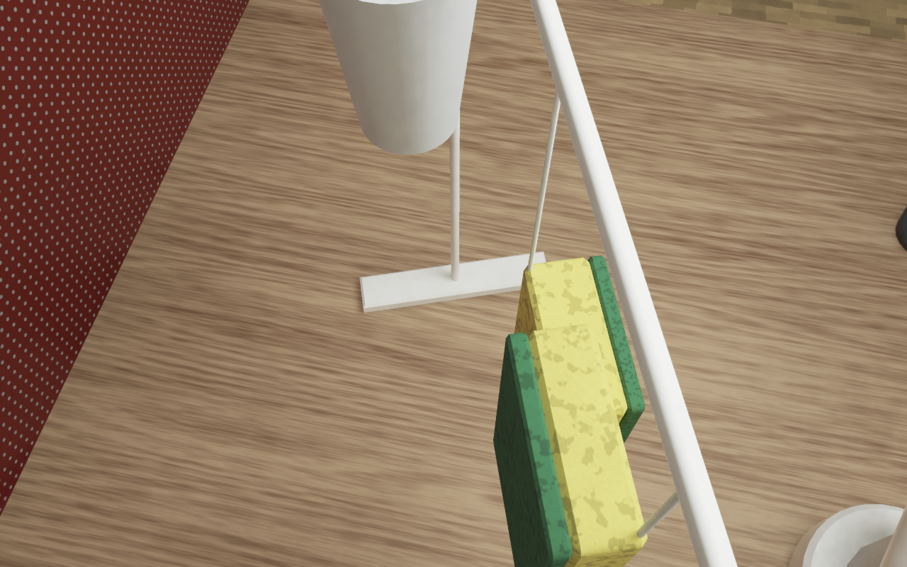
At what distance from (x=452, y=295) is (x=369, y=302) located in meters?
0.070

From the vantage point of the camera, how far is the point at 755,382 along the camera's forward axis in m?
0.631

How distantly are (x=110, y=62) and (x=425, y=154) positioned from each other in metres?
0.279

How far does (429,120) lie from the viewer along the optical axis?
339 mm

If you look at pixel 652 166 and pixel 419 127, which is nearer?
pixel 419 127

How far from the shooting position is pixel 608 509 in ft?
0.645

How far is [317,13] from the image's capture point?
2.745 ft

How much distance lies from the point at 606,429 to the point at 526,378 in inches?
0.99

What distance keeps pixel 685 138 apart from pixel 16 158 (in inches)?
22.28

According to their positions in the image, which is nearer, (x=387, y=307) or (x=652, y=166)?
(x=387, y=307)

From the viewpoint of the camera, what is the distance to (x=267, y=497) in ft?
1.931

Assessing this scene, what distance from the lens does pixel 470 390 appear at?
2.063 ft

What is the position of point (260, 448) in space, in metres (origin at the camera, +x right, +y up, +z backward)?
(-0.149, -0.128, -0.606)

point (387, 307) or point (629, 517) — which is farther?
point (387, 307)

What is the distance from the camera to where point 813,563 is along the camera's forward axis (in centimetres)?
53.1

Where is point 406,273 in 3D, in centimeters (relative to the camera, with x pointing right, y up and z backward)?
(-4.0, 0.9, -66.8)

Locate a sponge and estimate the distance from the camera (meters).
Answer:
(563,454), 0.204 meters

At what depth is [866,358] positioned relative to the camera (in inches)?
25.24
